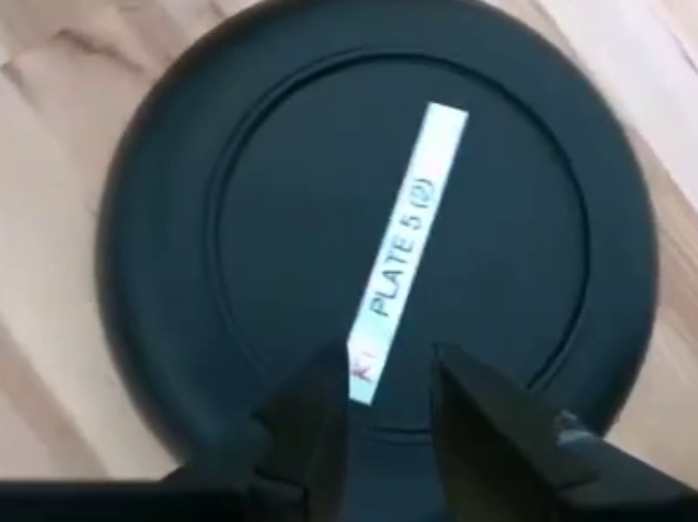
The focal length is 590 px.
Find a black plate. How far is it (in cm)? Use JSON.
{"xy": [376, 256], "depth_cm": 17.6}
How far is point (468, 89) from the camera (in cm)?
18.6
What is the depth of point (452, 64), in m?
0.187
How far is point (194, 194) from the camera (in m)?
0.172
